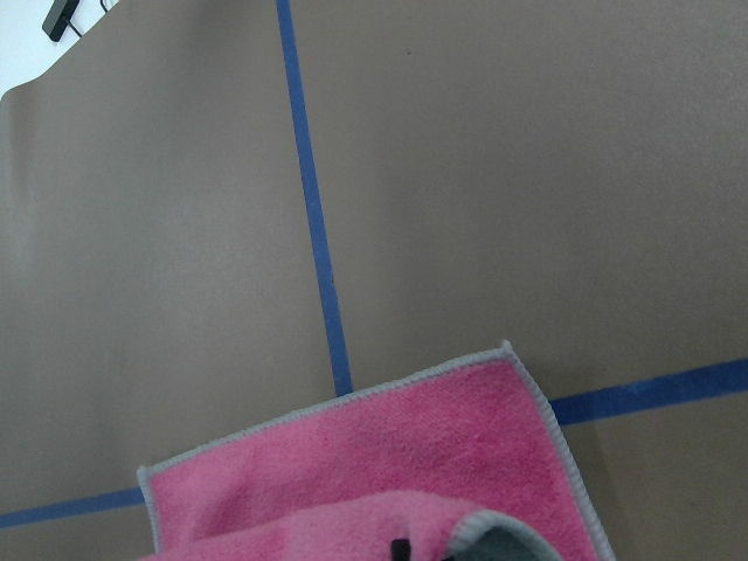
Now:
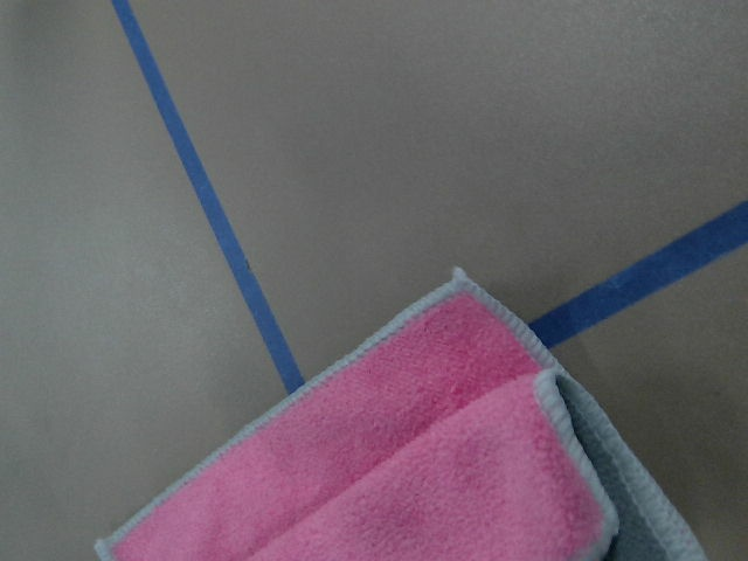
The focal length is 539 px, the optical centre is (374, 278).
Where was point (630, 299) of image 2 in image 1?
[643, 406]
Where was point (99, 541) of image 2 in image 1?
[142, 468]
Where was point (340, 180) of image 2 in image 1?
[430, 234]
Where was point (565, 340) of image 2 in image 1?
[580, 422]
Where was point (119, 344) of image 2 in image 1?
[205, 310]
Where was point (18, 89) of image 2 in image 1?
[179, 74]
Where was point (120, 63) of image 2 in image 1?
[272, 81]
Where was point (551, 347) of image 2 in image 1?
[566, 425]
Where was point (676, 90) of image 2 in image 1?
[728, 248]
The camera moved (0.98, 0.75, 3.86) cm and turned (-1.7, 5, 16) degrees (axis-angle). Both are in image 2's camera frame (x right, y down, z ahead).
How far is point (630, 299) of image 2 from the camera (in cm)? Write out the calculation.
In image 1: (643, 406)
Lens distortion: small
Without the rotation = (643, 406) rotated by (1.7, -5, -16) degrees = (607, 316)
Parallax in x = 607 - 630 = -23 px
Pixels from centre = 607 - 374 = 233 px
Depth = (focal length * move right - pixels from centre * move ahead) / parallax = (539 * 0.98 - 233 * 3.86) / (-23) = (528.22 - 899.38) / (-23) = -371.16 / (-23) = 16.1 cm
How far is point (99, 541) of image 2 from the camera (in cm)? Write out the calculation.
In image 1: (142, 468)
Lens distortion: small
Without the rotation = (142, 468) rotated by (1.7, -5, -16) degrees = (150, 522)
Parallax in x = 150 - 99 = 51 px
Pixels from centre = 150 - 374 = -224 px
Depth = (focal length * move right - pixels from centre * move ahead) / parallax = (539 * 0.98 - (-224) * 3.86) / 51 = (528.22 - (-864.64)) / 51 = 1392.86 / 51 = 27.3 cm
